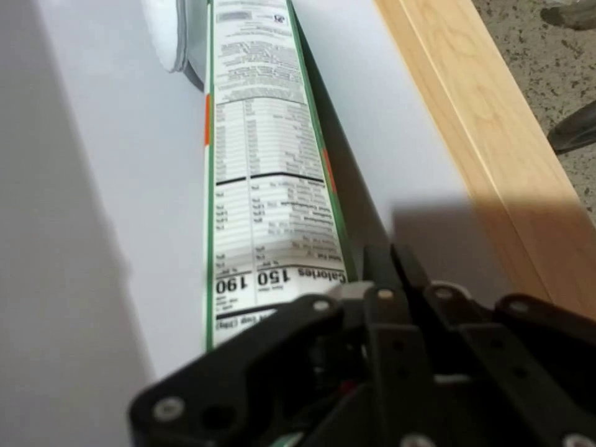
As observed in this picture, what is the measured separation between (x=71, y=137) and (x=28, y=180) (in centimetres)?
5.9

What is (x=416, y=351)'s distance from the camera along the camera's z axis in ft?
0.313

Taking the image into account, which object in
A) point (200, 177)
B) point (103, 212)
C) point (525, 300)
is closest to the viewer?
point (525, 300)

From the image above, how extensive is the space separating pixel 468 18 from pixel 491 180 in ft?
0.332

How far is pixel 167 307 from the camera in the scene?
1.402 ft

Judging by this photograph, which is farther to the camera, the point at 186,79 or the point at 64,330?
the point at 186,79

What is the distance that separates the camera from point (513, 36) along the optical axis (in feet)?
2.260

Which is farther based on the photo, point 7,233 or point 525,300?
point 7,233

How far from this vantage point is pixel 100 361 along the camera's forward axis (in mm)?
399

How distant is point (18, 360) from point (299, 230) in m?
0.336

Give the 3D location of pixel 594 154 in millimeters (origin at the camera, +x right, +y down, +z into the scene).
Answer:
(430, -101, 658)

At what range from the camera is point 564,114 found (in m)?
0.665

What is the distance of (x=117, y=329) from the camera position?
1.347ft

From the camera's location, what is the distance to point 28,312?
1.301 feet

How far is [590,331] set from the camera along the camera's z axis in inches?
4.26

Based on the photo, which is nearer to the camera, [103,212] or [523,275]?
[523,275]

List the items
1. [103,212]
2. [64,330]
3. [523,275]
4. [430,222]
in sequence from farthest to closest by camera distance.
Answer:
[103,212], [64,330], [430,222], [523,275]

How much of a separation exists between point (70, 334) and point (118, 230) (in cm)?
10.2

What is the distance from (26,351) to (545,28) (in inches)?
32.00

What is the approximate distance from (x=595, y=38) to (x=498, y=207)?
70.0cm

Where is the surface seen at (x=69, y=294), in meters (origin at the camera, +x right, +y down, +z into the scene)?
(-0.204, 0.064, 0.409)

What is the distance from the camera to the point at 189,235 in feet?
1.488

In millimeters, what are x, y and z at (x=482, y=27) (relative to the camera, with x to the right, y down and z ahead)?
(107, -114, 264)
